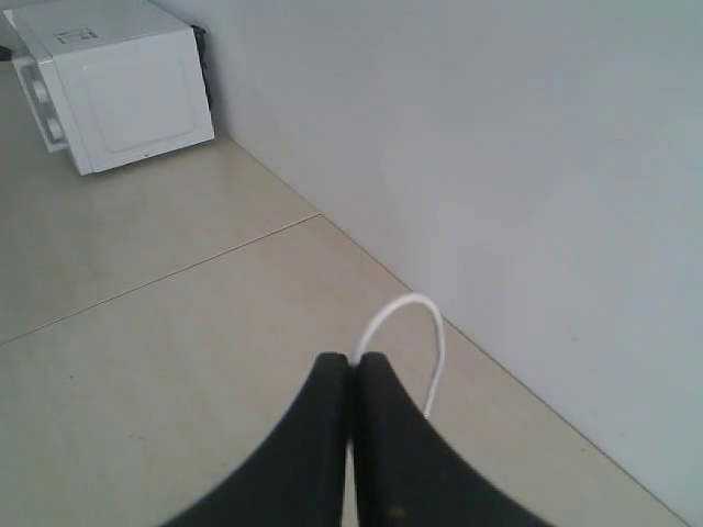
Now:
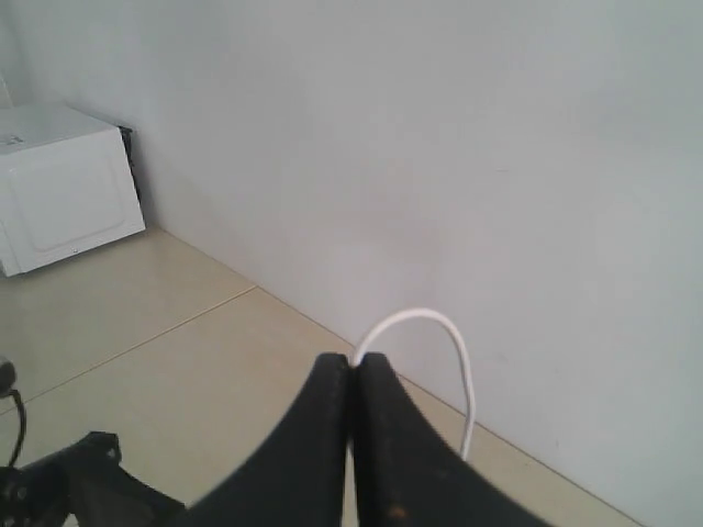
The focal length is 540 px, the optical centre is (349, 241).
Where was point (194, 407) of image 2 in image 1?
[248, 335]
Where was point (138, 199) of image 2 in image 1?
[209, 105]
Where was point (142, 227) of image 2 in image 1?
[211, 136]
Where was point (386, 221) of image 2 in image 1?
[465, 172]
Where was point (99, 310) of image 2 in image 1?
[165, 220]
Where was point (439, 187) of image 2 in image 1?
[535, 145]
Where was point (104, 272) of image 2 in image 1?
[173, 180]
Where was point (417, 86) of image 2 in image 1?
[528, 21]
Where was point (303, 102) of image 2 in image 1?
[388, 24]
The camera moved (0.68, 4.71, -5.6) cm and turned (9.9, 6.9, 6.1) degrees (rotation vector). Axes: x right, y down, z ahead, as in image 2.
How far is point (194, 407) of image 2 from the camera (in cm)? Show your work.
Same point in image 1: (248, 335)
Lens distortion: small
With the camera's turn undone = (248, 335) rotated by (-9.9, -6.9, -6.1) degrees = (189, 455)
Parallax in y = 455 - 407 = 48 px
Pixels from centre = 455 - 241 = 214 px
Depth = (focal length × move down - pixels from centre × move ahead) / parallax = (540 × 4.71 - 214 × (-5.6)) / 48 = (2543.4 - (-1198.4)) / 48 = 3741.8 / 48 = 78.0 cm
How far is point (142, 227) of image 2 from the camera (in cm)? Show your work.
Same point in image 1: (211, 136)
Lens distortion: small
With the camera's turn undone = (211, 136) rotated by (-9.9, -6.9, -6.1) degrees = (136, 247)
Parallax in y = 247 - 227 = 20 px
Pixels from centre = 247 - 241 = 6 px
Depth = (focal length × move down - pixels from centre × move ahead) / parallax = (540 × 4.71 - 6 × (-5.6)) / 20 = (2543.4 - (-33.6)) / 20 = 2577 / 20 = 128.8 cm
